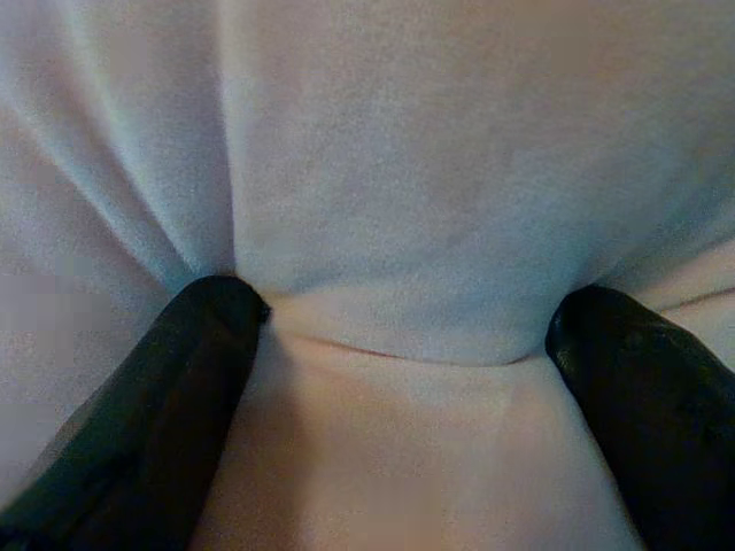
Question: What's the range from the camera to the point at (78, 113)? (Unit: millimeters)
Answer: 66 mm

Question: Estimate the camera's range to the point at (470, 409). (Unit: millimeters)
Answer: 85 mm

Question: How far is the point at (128, 85) located from the point at (170, 361)? (Unit: millimeters)
Answer: 39 mm

Question: Tell me the distance from the viewpoint to the point at (244, 150). (Unit: millimeters)
Answer: 66 mm

Question: What depth would a depth sensor at the camera report for the point at (203, 179)? (Unit: millimeters)
Answer: 71 mm

